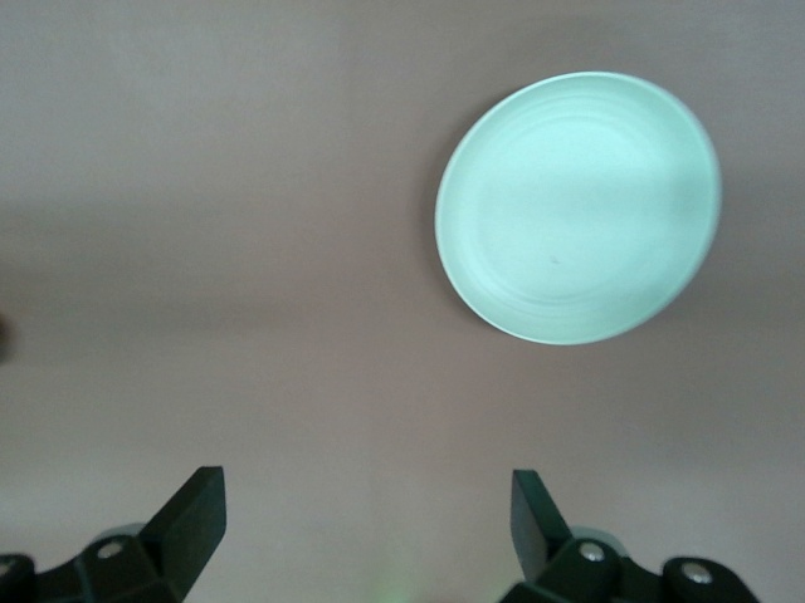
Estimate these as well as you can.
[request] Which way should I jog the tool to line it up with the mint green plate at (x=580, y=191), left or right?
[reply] right
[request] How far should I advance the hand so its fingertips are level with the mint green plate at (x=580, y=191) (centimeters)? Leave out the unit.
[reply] 26.3
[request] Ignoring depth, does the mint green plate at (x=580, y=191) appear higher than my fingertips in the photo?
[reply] yes
